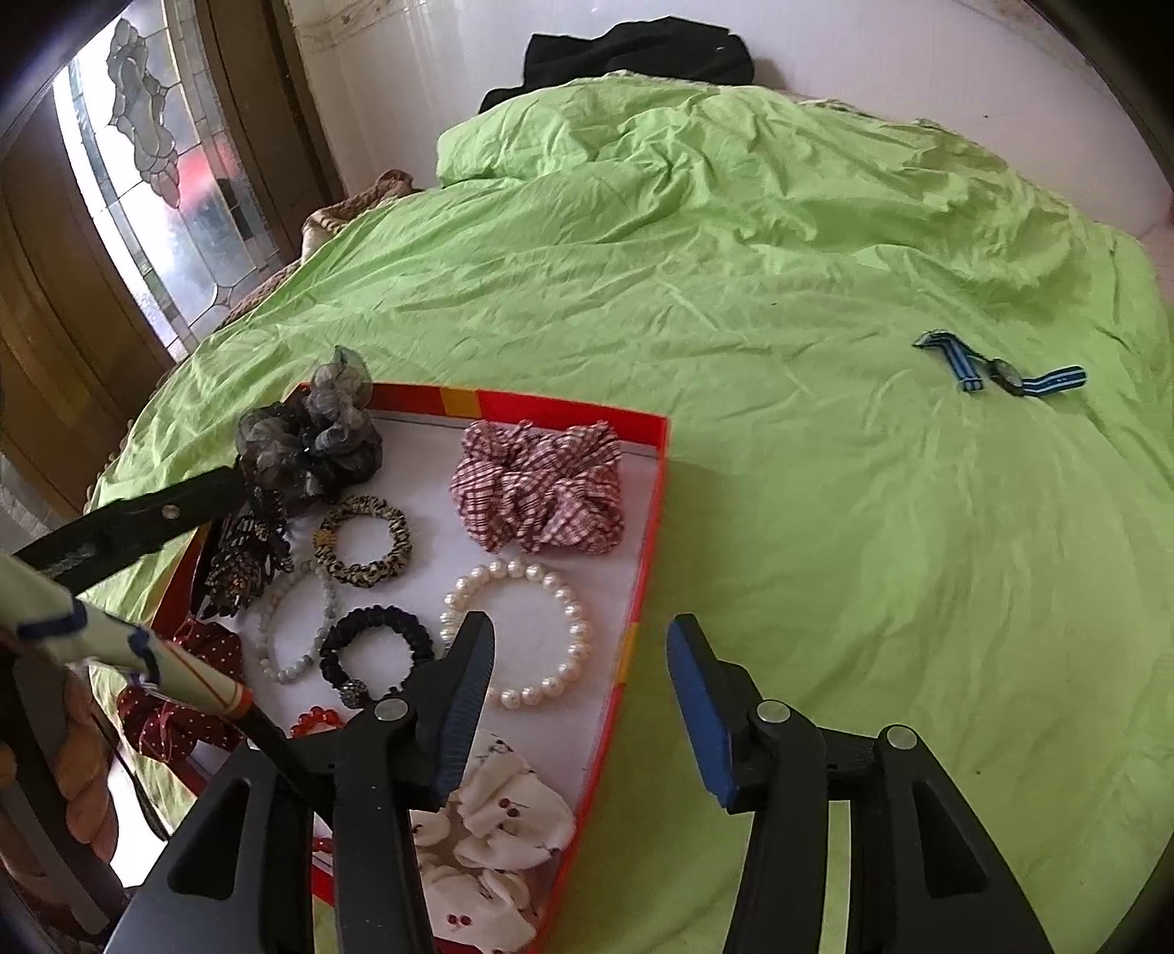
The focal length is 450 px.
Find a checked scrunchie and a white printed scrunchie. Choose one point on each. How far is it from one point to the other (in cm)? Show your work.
Checked scrunchie: pixel (543, 500), depth ≈ 20.1 cm
White printed scrunchie: pixel (499, 829), depth ≈ 12.4 cm
Difference across the image ≈ 11.3 cm
Depth difference = 20.1 − 12.4 = 7.7 cm
Total distance = √(difference across the image² + depth difference²) = √(11.3² + 7.7²) = 13.7 cm
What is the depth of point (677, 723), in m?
0.171
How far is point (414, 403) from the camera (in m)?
0.273
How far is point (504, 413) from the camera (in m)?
0.260
